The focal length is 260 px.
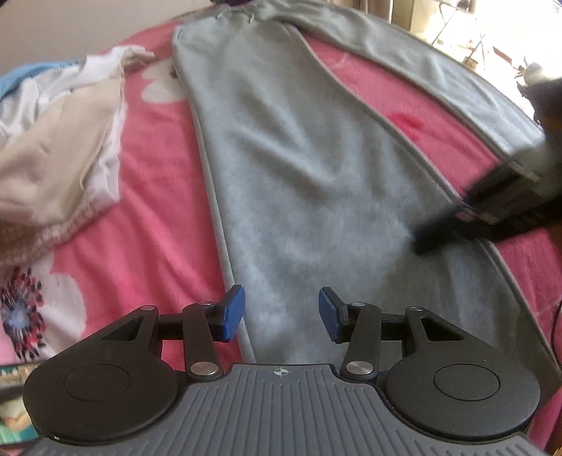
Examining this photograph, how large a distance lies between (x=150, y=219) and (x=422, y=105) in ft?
1.117

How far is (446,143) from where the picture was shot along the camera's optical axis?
245 millimetres

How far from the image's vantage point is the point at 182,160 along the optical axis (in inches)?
9.81

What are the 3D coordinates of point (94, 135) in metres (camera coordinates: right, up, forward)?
(-0.241, 0.119, 0.256)

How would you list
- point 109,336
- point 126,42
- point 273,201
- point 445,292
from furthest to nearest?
1. point 126,42
2. point 273,201
3. point 445,292
4. point 109,336

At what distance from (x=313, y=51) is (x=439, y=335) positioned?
431 millimetres

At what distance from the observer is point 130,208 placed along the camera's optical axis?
0.731 ft

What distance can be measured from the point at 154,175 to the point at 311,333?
8.22 inches

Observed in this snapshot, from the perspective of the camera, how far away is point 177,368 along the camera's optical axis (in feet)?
0.496

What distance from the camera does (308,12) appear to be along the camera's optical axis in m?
0.445

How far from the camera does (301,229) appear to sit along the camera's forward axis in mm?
204

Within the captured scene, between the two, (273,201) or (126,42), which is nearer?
(273,201)

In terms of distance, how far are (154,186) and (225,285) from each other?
130 millimetres

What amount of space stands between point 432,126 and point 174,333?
322mm

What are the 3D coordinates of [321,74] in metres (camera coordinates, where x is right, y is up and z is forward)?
(0.052, 0.213, 0.315)

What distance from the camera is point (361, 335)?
7.8cm

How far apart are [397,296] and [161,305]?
0.575 ft

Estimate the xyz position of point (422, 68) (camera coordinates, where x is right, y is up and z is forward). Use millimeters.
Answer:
(223, 260, 322)

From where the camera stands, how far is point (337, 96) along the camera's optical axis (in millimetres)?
286

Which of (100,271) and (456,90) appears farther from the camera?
(456,90)

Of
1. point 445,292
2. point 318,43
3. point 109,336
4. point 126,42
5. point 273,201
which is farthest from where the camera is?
point 126,42

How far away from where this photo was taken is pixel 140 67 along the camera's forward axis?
39.1 centimetres

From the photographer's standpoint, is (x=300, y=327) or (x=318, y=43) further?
(x=318, y=43)
